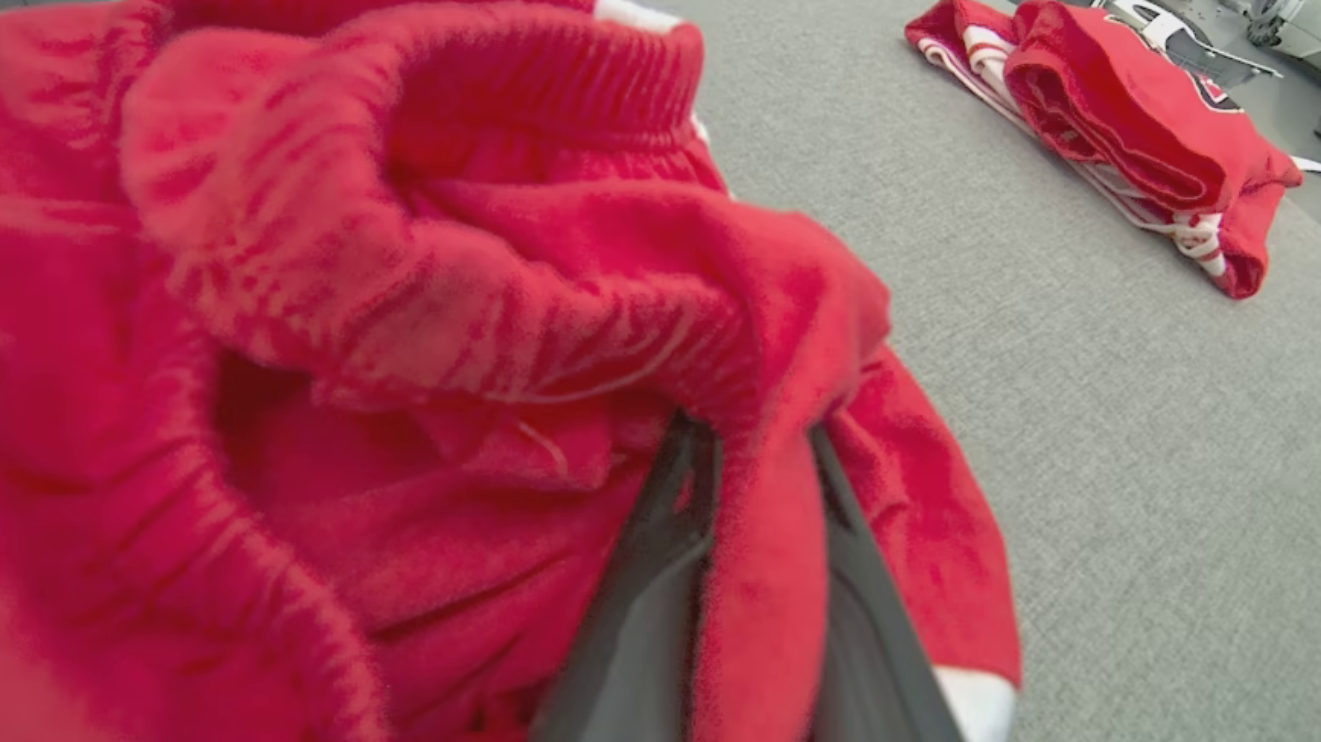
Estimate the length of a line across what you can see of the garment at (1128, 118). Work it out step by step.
True size ≈ 16.9 cm
Edges: (988, 5), (1269, 231)
Size in the image = √((1269 - 988)² + (231 - 5)²) = 361 px
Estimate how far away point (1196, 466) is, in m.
0.229
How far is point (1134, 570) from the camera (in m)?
0.193
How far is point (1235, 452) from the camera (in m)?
0.241
